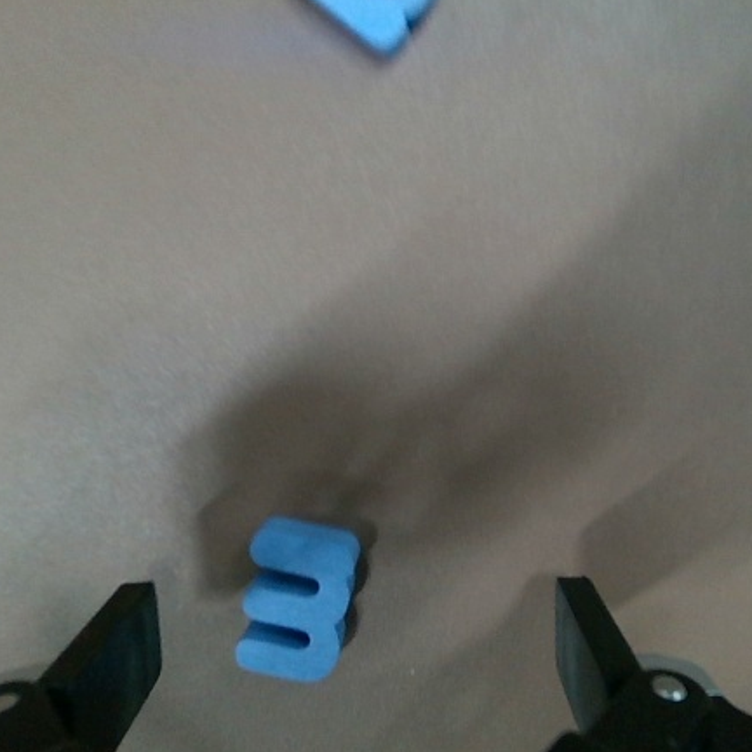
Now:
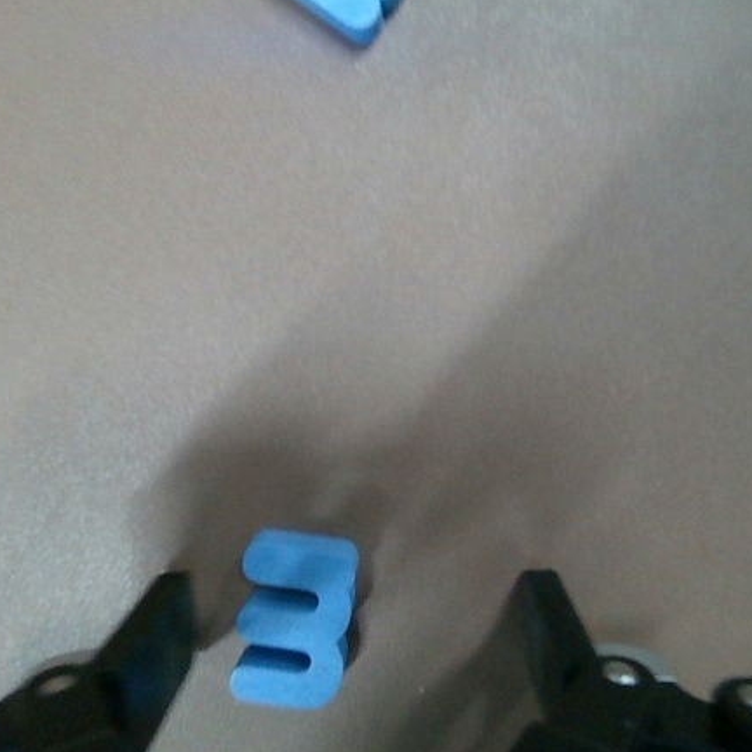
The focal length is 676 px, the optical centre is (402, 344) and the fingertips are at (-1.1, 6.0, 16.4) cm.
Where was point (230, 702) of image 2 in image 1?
[235, 669]
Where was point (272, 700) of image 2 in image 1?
[273, 671]
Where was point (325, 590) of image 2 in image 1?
[326, 578]
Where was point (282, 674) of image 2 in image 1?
[283, 649]
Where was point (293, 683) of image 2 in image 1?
[293, 658]
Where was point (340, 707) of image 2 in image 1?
[339, 679]
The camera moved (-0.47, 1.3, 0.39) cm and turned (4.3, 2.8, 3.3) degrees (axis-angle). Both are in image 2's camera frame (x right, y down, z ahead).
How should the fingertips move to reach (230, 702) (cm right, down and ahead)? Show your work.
Same point in image 1: (235, 669)
Lens distortion: small
With the camera's turn undone = (235, 669) rotated by (-4.3, -2.8, -3.3) degrees = (213, 749)
Disparity in y = 749 − 702 = 47 px
Pixels from centre = 749 − 344 = 405 px
Depth = (focal length × move down − pixels from centre × move ahead) / disparity = (676 × 1.3 − 405 × 0.39) / 47 = (878.8 − 157.95) / 47 = 720.85 / 47 = 15.3 cm
Right of the camera = (x − centre x) × depth / focal length = (230 − 402) × 15.3 / 676 = -3.9 cm
Down from the camera = (y − centre y) × depth / focal length = (702 − 344) × 15.3 / 676 = 8.1 cm
From the fingertips = (right, down, depth) − fingertips = (-3.9, 8.1, 15.3) − (-1.1, 6.0, 16.4) = (-2.8, 2.1, -1.1) cm
Between the fingers? no
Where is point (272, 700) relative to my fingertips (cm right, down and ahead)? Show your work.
Same point in image 1: (273, 671)
Lens distortion: small
With the camera's turn undone = (273, 671) rotated by (-4.3, -2.8, -3.3) degrees = (254, 748)
Disparity in y = 748 − 700 = 48 px
Pixels from centre = 748 − 344 = 404 px
Depth = (focal length × move down − pixels from centre × move ahead) / disparity = (676 × 1.3 − 404 × 0.39) / 48 = (878.8 − 157.56) / 48 = 721.24 / 48 = 15.0 cm
Right of the camera = (x − centre x) × depth / focal length = (272 − 402) × 15.0 / 676 = -2.9 cm
Down from the camera = (y − centre y) × depth / focal length = (700 − 344) × 15.0 / 676 = 7.9 cm
From the fingertips = (right, down, depth) − fingertips = (-2.9, 7.9, 15.0) − (-1.1, 6.0, 16.4) = (-1.8, 1.9, -1.4) cm
Between the fingers? no
